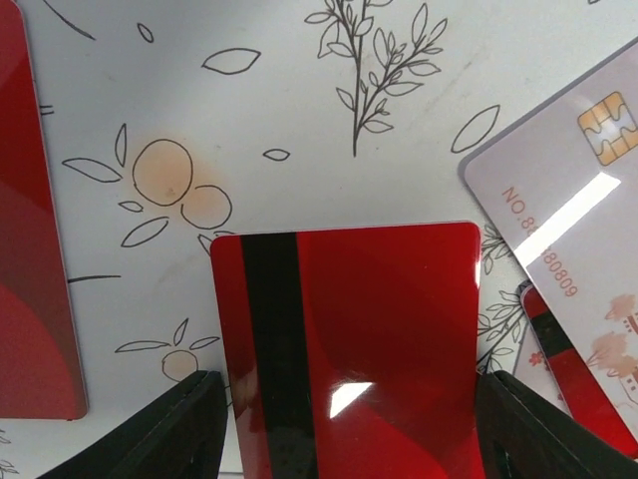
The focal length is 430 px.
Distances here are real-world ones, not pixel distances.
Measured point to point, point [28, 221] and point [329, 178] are 0.059 m apart.
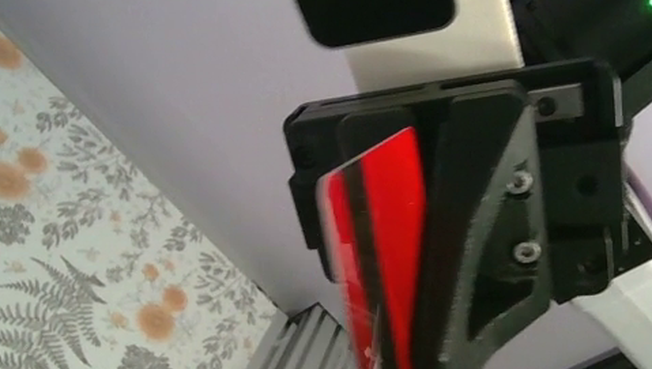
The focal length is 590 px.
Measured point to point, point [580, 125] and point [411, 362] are 0.095 m apart.
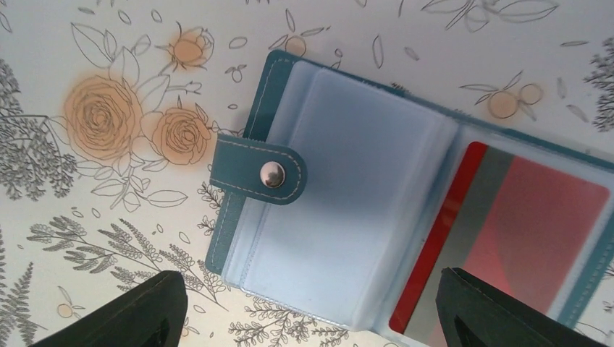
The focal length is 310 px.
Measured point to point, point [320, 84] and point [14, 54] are 0.152 m apart.
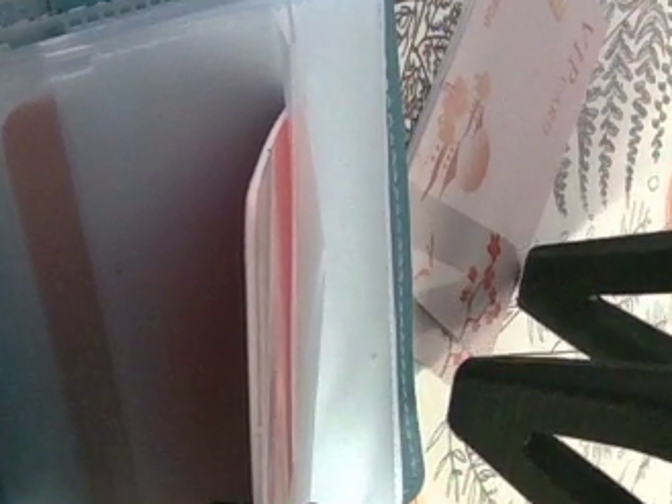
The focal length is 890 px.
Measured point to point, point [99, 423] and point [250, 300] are 0.023 m apart.
